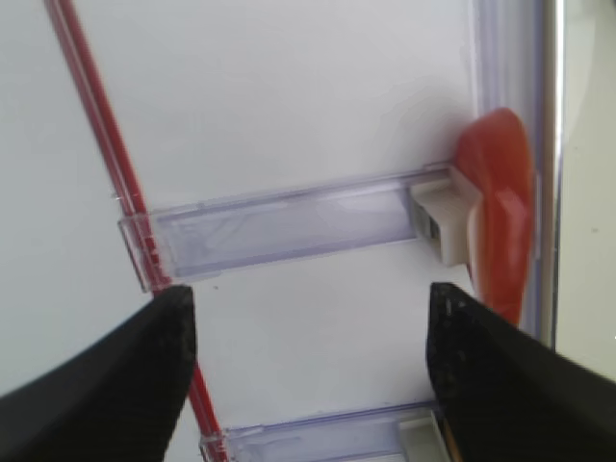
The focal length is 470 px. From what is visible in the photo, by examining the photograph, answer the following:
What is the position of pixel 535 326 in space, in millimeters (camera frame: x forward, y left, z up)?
(245, -117, -61)

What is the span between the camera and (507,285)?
16.6 centimetres

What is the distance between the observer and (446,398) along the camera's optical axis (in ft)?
0.350

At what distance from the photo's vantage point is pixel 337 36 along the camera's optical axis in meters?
0.191

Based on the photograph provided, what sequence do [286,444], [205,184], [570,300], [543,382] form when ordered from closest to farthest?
[543,382] → [205,184] → [570,300] → [286,444]

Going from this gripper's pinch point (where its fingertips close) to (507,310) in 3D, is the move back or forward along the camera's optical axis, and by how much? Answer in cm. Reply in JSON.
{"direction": "forward", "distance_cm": 5.2}

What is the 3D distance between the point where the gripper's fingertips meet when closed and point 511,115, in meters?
0.103

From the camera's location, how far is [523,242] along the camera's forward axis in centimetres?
16.0

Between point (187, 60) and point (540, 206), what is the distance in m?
0.165

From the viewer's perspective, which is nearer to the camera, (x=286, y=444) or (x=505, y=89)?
(x=505, y=89)

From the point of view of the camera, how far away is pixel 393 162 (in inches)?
8.41

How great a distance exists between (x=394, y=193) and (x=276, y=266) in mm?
67

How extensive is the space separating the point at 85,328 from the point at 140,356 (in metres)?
0.184

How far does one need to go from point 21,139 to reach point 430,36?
0.177m

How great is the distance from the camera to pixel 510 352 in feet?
0.271

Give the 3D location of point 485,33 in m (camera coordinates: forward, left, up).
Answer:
(0.193, -0.072, 0.071)

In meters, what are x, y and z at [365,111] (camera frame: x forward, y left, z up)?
(0.204, -0.024, 0.042)

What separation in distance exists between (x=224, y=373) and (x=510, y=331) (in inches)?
7.89

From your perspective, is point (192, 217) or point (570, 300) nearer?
point (192, 217)

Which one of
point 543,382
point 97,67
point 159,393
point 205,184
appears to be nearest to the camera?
point 543,382

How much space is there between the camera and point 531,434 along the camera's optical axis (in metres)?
0.069

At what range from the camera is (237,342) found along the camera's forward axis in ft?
0.825

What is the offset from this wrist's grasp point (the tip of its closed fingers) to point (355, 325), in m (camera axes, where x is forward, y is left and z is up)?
(0.129, -0.024, -0.034)

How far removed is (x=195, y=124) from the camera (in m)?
0.204

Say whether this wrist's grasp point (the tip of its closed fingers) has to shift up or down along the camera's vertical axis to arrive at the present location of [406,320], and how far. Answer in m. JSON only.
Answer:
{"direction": "down", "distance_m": 0.031}

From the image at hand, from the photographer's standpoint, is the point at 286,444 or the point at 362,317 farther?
the point at 286,444

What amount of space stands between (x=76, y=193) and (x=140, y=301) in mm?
62
